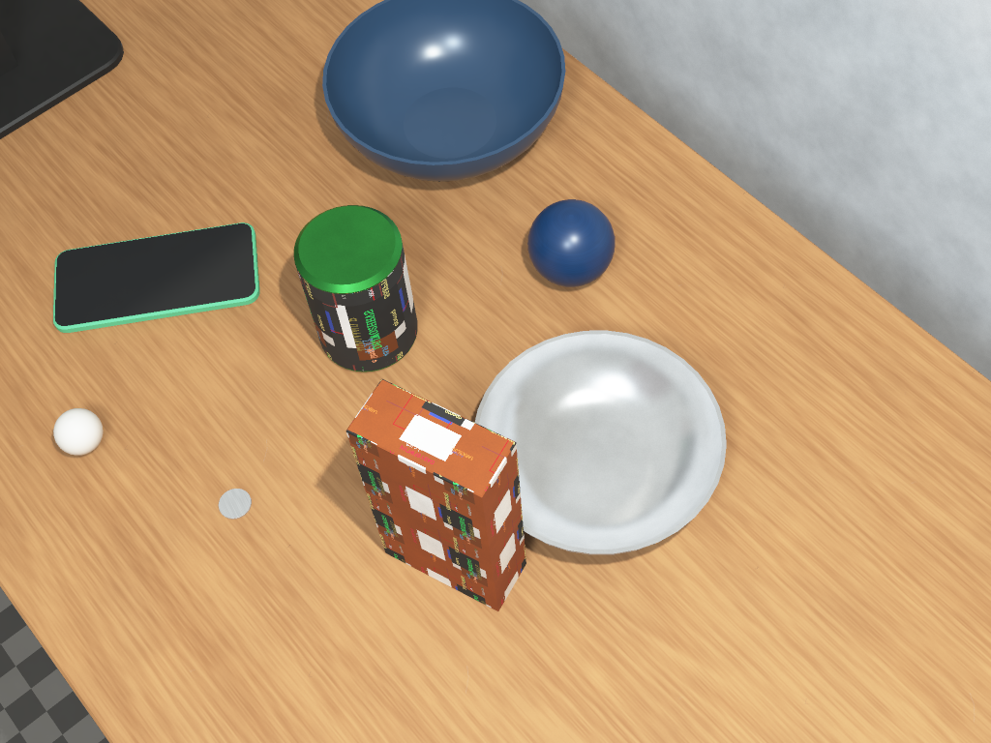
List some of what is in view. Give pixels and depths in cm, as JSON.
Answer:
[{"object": "bowl", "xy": [444, 84], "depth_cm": 107.5}, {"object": "ball", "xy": [77, 431], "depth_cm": 89.0}]

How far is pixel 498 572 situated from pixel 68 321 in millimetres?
403

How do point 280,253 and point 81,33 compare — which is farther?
point 81,33

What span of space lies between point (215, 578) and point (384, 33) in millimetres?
476

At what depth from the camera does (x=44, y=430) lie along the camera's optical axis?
92.8 cm

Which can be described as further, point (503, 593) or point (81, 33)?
point (81, 33)

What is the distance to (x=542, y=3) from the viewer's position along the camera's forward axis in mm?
1501

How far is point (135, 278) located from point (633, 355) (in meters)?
0.39

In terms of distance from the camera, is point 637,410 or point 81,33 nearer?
point 637,410

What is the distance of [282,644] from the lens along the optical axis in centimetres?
83.5

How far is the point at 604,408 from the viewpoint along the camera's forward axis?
2.976 feet

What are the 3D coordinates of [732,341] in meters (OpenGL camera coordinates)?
(0.173, 0.022, -0.935)

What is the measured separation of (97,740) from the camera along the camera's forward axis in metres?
1.61

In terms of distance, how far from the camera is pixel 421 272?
982mm

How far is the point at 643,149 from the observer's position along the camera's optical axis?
1.03m

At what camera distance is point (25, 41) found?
1120 mm

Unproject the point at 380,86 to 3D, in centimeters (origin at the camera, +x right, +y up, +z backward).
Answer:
(-9.6, 23.8, -106.3)

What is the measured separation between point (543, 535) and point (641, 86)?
0.76 meters
